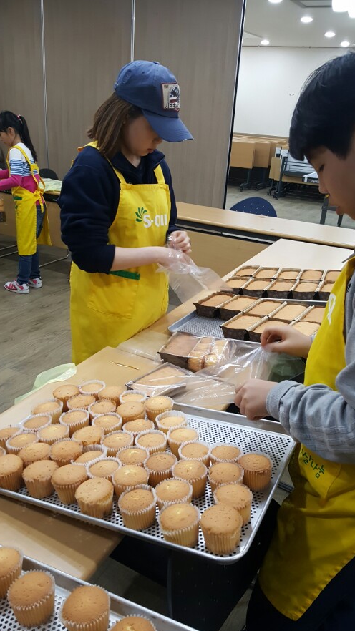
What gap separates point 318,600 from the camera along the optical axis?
1.03 m

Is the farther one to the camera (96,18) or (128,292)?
(96,18)

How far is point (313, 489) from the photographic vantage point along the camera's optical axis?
1052 millimetres

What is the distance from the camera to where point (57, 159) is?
682 centimetres

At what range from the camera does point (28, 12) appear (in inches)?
248

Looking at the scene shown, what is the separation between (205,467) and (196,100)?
5.23 meters

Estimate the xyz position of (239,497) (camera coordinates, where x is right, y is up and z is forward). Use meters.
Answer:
(0.13, -0.38, 0.96)

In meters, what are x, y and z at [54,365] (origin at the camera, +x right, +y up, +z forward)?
(-0.95, -0.38, 3.53)

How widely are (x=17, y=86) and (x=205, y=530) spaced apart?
7410mm

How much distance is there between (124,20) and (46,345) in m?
4.28

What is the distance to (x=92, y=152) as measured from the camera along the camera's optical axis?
1643 millimetres

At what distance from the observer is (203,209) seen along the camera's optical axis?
4.68 m

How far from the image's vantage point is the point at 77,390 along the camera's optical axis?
138cm

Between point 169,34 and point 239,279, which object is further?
point 169,34

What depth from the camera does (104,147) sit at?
1.63 m

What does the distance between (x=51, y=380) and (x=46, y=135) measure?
20.1 ft

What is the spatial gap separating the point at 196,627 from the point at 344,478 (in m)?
0.58

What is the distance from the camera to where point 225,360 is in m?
1.59

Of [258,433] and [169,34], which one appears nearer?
[258,433]

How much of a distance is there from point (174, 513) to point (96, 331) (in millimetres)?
1131

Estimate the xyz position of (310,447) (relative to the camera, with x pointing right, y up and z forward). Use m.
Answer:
(0.25, -0.25, 0.88)

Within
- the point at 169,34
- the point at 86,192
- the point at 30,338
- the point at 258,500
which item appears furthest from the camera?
the point at 169,34

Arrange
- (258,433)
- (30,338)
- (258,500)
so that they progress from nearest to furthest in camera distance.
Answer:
(258,500) → (258,433) → (30,338)
